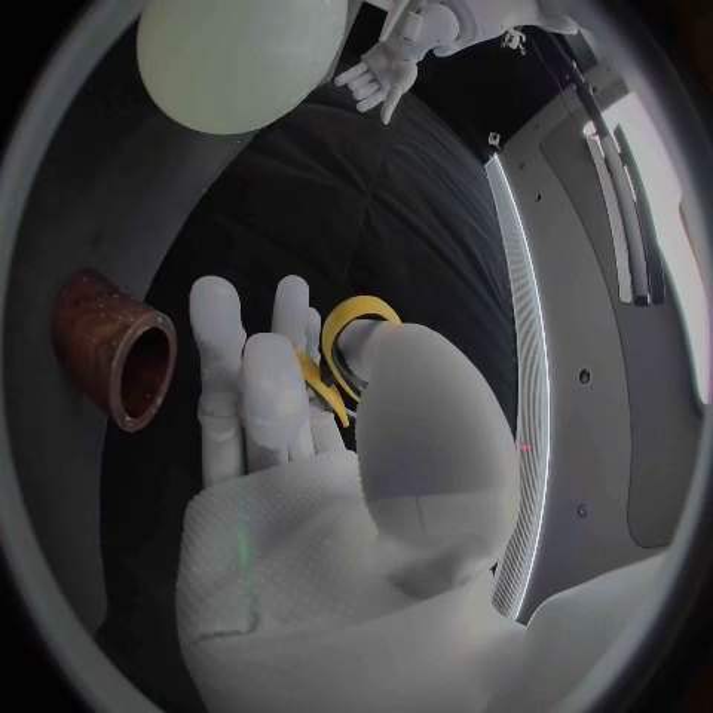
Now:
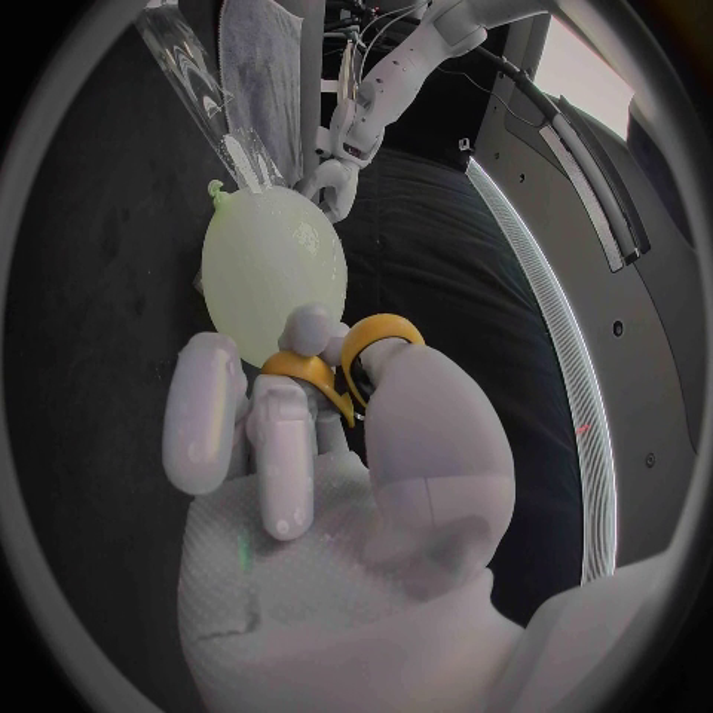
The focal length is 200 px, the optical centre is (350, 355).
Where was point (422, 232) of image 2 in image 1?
[425, 184]
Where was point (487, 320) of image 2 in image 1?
[465, 298]
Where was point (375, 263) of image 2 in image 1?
[368, 183]
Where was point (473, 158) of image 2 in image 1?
[497, 156]
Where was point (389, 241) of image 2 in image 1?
[390, 172]
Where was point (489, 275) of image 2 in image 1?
[477, 261]
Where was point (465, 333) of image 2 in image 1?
[440, 297]
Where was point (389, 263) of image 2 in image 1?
[383, 191]
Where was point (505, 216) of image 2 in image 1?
[509, 222]
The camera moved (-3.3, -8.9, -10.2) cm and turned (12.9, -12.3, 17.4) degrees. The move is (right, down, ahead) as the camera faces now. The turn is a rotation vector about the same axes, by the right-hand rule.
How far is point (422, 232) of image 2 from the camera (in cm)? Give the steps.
Same point in image 1: (425, 184)
Lens distortion: too large to triangulate
Estimated depth ≈ 122.6 cm
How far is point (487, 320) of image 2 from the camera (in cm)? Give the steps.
Same point in image 1: (465, 298)
Lens distortion: too large to triangulate
Estimated depth ≈ 101.3 cm
